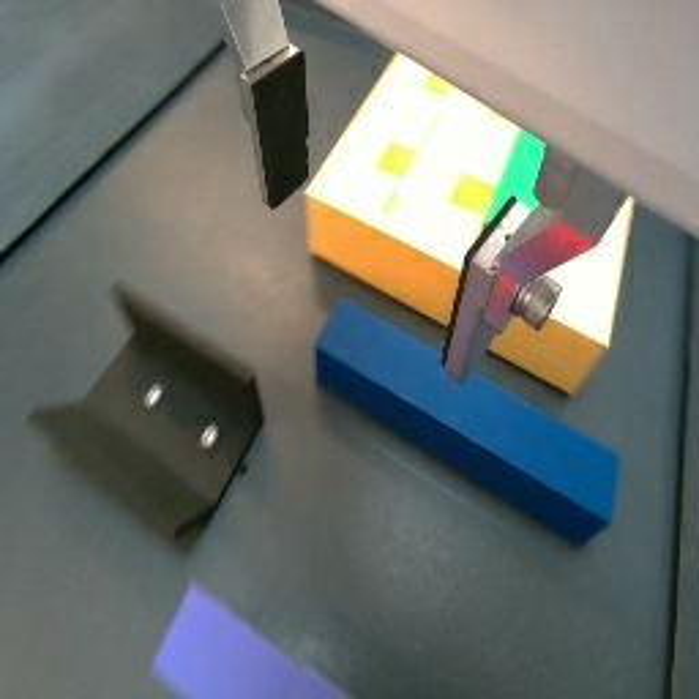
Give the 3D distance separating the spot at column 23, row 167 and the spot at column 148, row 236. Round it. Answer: 12 cm
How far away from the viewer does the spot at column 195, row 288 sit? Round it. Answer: 36 cm
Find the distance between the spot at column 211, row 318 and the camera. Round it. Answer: 35 cm
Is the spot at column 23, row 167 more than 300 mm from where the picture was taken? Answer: Yes
